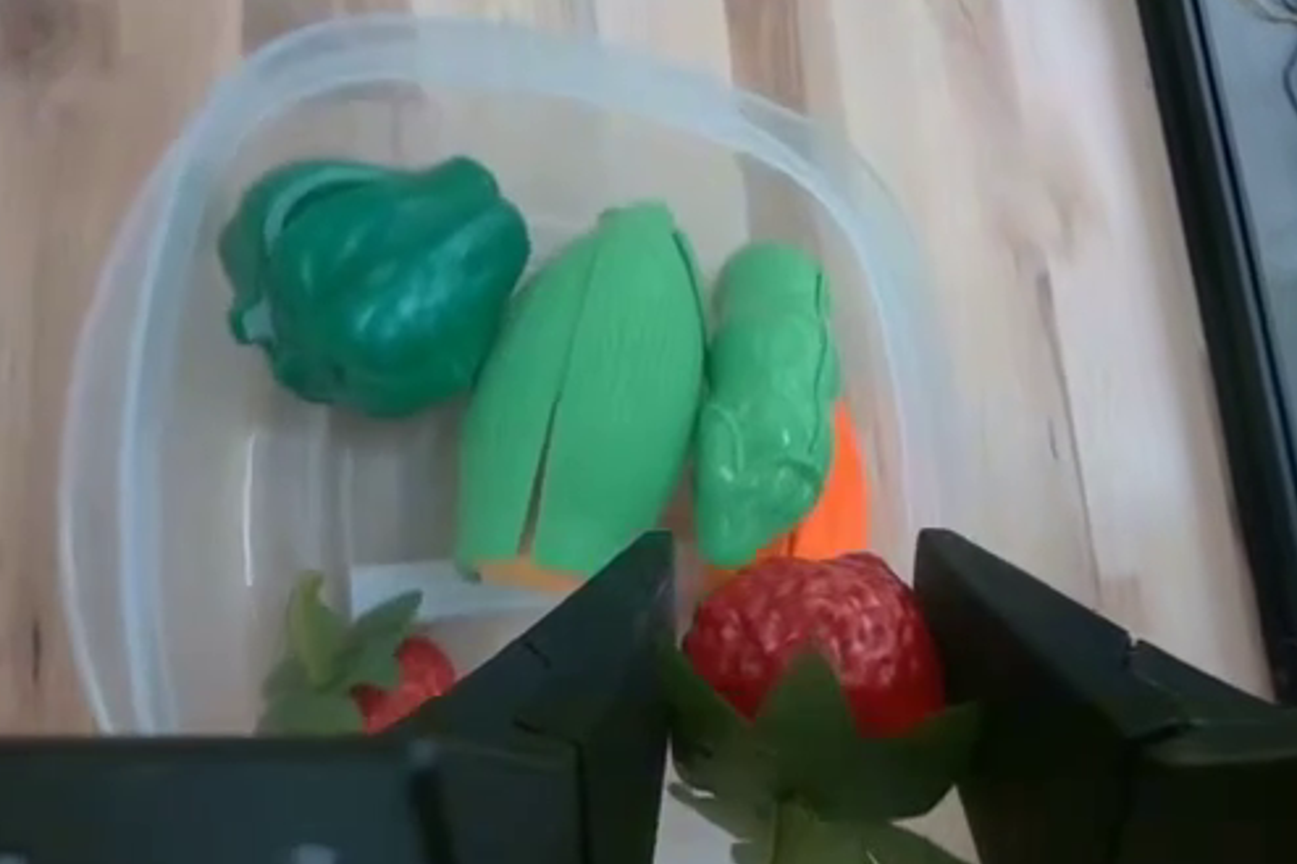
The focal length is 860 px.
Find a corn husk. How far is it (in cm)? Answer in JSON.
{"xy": [584, 389], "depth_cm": 15.9}
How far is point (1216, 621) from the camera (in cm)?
32.8
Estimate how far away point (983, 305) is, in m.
0.297
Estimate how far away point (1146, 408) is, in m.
0.333
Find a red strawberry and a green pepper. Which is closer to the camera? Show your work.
Red strawberry: at (812, 636), depth ≈ 8.6 cm
Green pepper: at (374, 274), depth ≈ 14.9 cm
Comparison: 8.6 < 14.9
Closer: red strawberry
